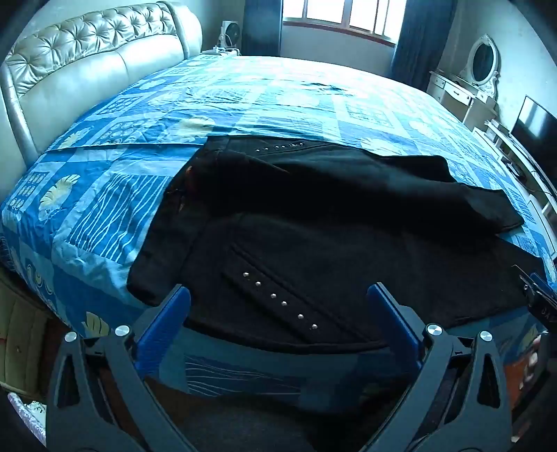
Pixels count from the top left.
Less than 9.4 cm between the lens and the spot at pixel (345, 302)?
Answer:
no
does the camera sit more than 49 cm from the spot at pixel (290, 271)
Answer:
no
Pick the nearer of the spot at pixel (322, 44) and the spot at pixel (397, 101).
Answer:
the spot at pixel (397, 101)
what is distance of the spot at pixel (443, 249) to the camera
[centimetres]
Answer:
around 23.5 cm
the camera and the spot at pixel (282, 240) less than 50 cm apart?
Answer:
yes
